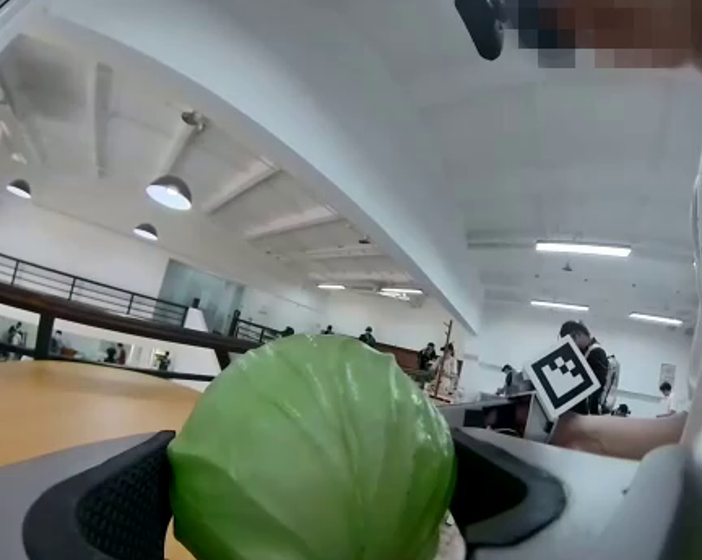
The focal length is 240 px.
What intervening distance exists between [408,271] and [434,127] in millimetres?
1696

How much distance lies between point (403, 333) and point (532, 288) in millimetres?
3428

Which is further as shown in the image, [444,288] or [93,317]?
[444,288]

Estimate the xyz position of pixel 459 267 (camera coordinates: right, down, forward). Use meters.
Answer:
(1.824, -0.241, 4.079)

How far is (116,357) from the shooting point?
13.570 ft

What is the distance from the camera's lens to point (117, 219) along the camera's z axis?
428.1cm

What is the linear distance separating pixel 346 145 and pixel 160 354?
6.578m

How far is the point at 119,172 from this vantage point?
392.6 centimetres

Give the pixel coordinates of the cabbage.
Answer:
(317,473)

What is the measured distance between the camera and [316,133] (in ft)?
5.110

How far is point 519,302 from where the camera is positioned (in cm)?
568.8

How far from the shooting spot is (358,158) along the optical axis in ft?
6.288

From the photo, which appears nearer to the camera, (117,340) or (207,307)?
(117,340)

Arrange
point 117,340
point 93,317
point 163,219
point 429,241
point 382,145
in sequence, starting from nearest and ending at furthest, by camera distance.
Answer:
point 93,317, point 382,145, point 429,241, point 117,340, point 163,219

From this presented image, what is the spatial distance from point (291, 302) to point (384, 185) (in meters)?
6.482

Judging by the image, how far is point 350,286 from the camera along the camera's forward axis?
284.49 inches

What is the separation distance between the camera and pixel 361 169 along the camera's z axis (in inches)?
76.70

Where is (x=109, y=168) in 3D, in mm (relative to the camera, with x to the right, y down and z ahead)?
(-5143, -2719, 3699)
